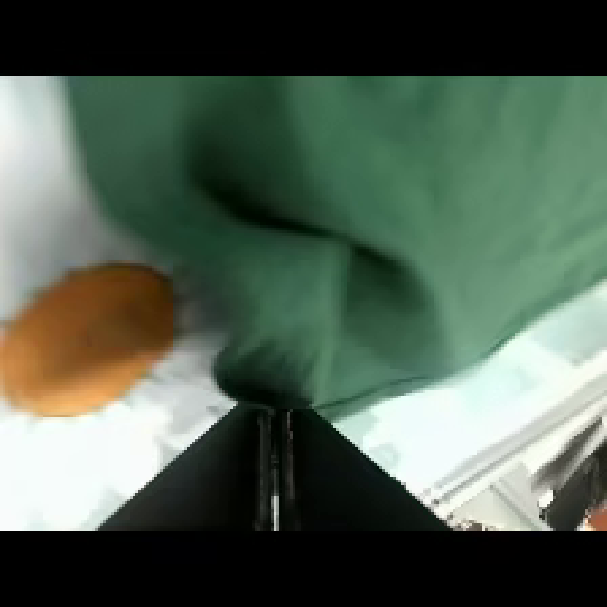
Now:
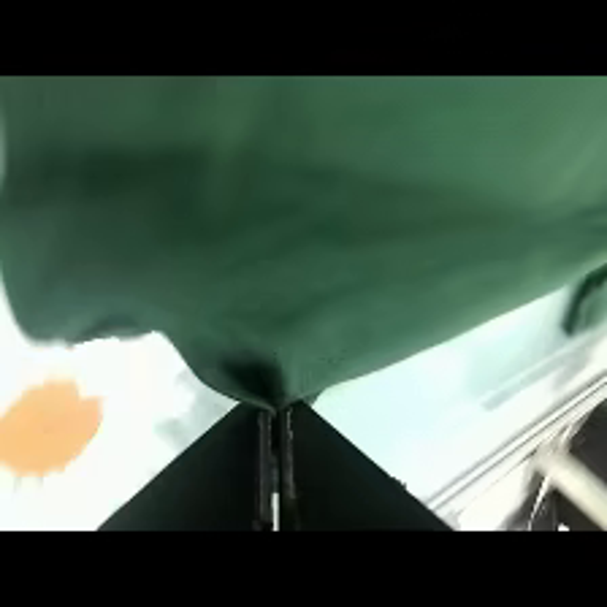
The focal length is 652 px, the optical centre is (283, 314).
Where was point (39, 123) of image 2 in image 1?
out of view
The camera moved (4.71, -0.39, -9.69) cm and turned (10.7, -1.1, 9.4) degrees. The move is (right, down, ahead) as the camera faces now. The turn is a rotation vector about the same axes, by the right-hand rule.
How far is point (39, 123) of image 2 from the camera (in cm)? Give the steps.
Match in image 1: out of view, so can't triangulate
Estimated depth ≈ 18.2 cm
